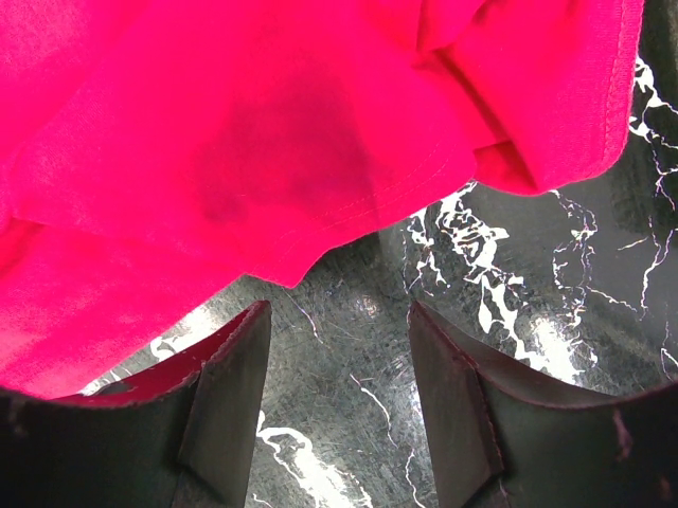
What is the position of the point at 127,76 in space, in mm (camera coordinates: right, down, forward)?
(-59, -49, 112)

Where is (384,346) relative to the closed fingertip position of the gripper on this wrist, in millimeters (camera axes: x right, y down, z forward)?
(21, 22, 48)

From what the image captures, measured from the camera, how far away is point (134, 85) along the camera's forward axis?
11.3cm

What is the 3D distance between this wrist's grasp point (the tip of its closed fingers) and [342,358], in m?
0.054

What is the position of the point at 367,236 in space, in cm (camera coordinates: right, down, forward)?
(1.0, -0.9, 17.9)

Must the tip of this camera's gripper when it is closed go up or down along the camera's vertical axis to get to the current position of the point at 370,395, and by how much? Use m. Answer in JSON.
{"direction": "down", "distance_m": 0.048}

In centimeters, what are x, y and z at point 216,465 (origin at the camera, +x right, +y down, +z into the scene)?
(-2.7, 4.4, 8.8)

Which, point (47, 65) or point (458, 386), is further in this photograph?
point (47, 65)

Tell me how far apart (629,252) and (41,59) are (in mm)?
259

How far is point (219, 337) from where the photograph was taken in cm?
10.9

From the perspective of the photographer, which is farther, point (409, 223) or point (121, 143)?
point (409, 223)

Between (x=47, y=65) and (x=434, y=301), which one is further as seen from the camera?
(x=434, y=301)

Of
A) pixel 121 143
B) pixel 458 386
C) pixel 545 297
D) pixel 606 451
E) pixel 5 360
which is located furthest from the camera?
pixel 545 297

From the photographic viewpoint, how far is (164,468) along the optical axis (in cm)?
6.3

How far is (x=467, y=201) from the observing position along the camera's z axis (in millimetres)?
181

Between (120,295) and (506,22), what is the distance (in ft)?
0.545

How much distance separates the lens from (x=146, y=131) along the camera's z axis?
12.0cm

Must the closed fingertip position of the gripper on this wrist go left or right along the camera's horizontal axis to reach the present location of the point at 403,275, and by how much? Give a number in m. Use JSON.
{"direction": "right", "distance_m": 0.029}

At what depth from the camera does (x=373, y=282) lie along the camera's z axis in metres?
0.186

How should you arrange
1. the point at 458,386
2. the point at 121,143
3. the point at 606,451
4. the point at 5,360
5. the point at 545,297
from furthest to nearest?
the point at 545,297 → the point at 5,360 → the point at 121,143 → the point at 458,386 → the point at 606,451

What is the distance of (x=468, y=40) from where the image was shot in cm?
13.0

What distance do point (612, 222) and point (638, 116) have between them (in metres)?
0.048

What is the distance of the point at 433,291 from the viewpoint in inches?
7.56

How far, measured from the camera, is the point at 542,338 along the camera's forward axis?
210mm

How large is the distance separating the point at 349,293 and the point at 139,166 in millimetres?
99

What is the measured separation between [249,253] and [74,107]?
70mm

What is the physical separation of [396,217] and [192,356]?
3.21 inches
